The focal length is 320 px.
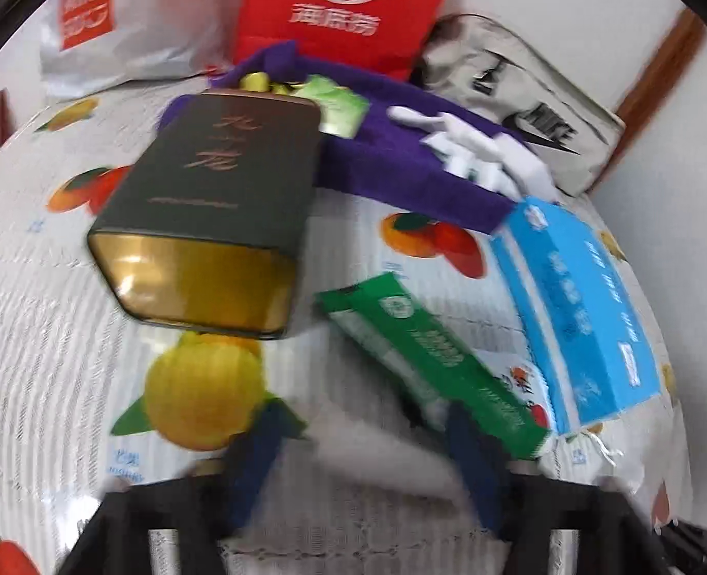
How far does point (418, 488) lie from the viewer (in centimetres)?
11.5

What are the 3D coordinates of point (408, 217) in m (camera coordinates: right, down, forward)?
(0.039, -0.050, 0.219)

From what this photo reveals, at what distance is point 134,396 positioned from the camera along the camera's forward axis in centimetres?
10.4

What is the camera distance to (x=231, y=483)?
6.4cm

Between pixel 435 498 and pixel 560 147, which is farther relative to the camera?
pixel 560 147

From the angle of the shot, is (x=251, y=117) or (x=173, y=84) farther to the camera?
(x=173, y=84)

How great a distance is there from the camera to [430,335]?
151mm

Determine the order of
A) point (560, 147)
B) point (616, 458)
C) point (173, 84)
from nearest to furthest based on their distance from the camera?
point (616, 458) → point (173, 84) → point (560, 147)

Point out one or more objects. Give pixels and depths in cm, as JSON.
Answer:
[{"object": "green sachet", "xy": [435, 357], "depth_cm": 14.2}]

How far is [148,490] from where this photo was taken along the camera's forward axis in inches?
2.26

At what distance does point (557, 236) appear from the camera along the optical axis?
0.17 m

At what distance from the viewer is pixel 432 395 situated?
5.07 inches

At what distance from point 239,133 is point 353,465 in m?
0.15

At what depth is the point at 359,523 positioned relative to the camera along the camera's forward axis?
0.10m

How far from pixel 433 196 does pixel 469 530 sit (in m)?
0.21

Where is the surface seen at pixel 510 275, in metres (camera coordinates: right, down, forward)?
(0.114, -0.011, 0.210)

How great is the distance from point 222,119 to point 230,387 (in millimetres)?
120

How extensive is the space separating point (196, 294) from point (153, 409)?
2.05 inches
